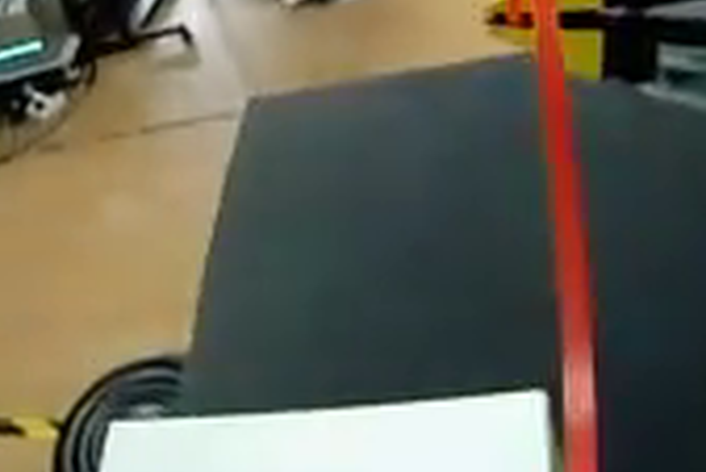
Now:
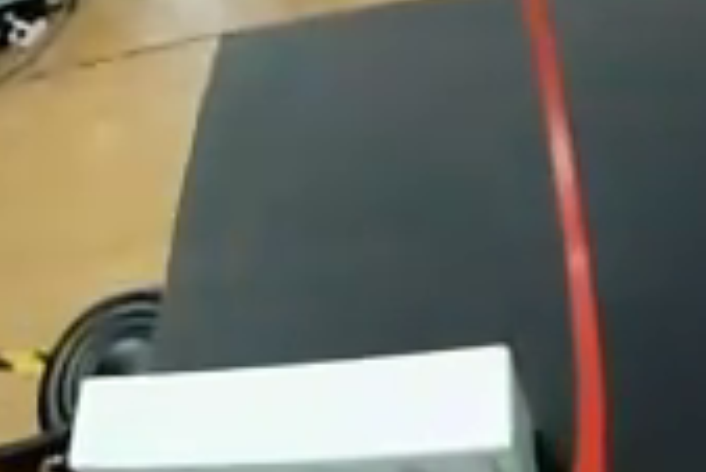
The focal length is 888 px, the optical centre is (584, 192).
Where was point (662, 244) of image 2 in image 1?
[689, 299]
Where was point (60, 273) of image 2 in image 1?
[73, 341]
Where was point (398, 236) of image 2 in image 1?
[426, 293]
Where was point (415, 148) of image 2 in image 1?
[442, 209]
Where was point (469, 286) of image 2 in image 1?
[498, 341]
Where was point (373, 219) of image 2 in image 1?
[401, 277]
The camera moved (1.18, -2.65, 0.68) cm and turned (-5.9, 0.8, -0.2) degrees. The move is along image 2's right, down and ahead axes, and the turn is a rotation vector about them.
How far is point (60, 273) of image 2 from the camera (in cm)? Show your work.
In image 1: (73, 341)
Lens distortion: too large to triangulate
Depth ≈ 169.8 cm
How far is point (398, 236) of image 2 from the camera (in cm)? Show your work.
In image 1: (426, 293)
Lens distortion: small
Without the rotation = (426, 293) rotated by (5.9, -0.8, 0.2) degrees = (414, 201)
Parallax in y = 201 - 236 = -35 px
Pixels from centre = 201 - 192 = 9 px
Depth = (focal length * move down - pixels from centre * move ahead) / parallax = (888 * (-2.65) - 9 * 0.68) / (-35) = (-2353.2 - 6.12) / (-35) = -2359.32 / (-35) = 67.4 cm
